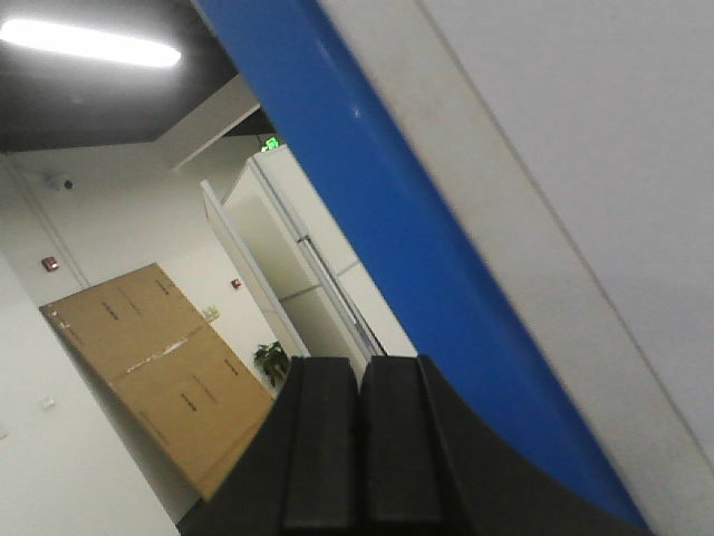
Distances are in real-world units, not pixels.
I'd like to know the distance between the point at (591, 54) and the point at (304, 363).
About 13.7cm.
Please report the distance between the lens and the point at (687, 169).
About 17.4cm.
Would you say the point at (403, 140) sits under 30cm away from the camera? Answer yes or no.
Yes.
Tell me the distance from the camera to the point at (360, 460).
About 8.4cm.
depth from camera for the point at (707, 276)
About 18.3cm.
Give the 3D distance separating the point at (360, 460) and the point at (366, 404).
About 1.5cm.
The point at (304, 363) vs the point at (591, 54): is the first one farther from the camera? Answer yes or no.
No.
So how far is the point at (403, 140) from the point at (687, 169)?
About 10.1cm.
